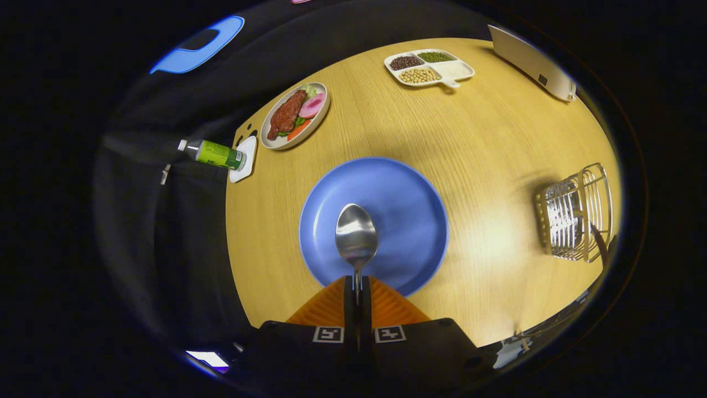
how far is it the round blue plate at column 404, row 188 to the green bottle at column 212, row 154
47.1cm
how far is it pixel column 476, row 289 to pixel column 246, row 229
48.2cm
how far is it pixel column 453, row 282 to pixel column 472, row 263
3.4cm
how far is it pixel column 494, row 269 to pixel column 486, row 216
7.2cm
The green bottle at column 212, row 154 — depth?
36.0cm
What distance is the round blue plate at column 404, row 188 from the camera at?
21.8cm
